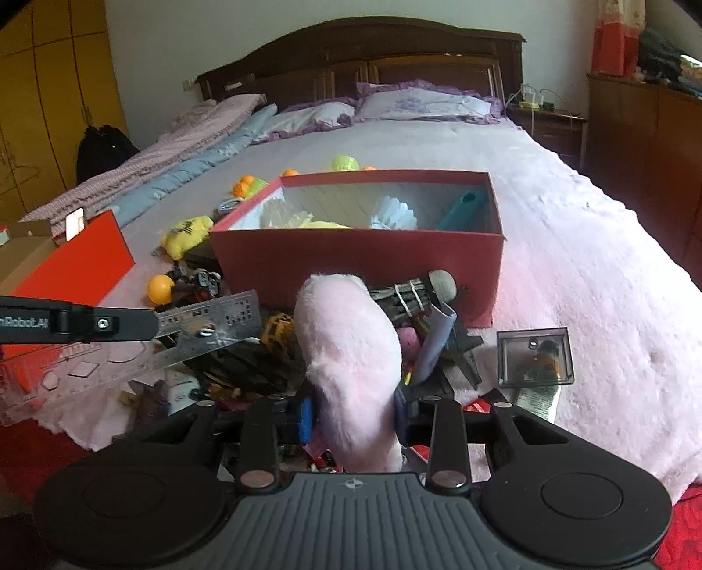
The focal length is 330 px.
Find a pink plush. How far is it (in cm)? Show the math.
Location: (351, 351)
Opposite edges: (307, 378), (401, 369)
Span in the image = sqrt((401 - 307)**2 + (378 - 369)**2) = 94 px
True span ~ 3.5 cm
Depth = focal length * true span / span in the image = 330 * 3.5 / 94 = 12.3 cm
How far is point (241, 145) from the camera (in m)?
1.354
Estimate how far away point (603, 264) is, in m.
0.327
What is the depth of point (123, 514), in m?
0.037
